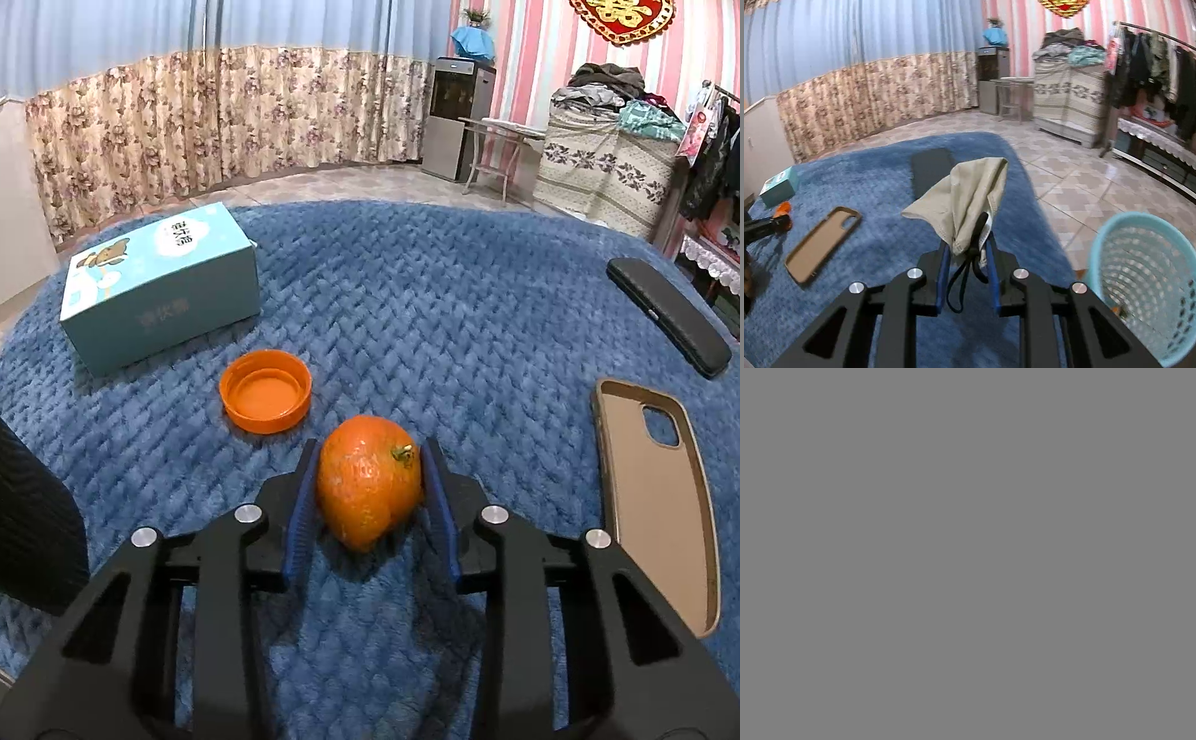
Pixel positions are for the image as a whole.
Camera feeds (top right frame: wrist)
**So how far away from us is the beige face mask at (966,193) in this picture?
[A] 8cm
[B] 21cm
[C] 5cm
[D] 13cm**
D

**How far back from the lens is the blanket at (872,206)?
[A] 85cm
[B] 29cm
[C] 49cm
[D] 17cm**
B

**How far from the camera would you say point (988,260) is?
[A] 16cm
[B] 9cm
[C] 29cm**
B

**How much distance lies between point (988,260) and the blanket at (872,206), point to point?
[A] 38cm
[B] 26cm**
B

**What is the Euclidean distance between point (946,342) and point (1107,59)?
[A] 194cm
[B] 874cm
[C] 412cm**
A

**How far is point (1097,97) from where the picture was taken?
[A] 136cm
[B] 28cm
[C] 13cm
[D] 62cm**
A

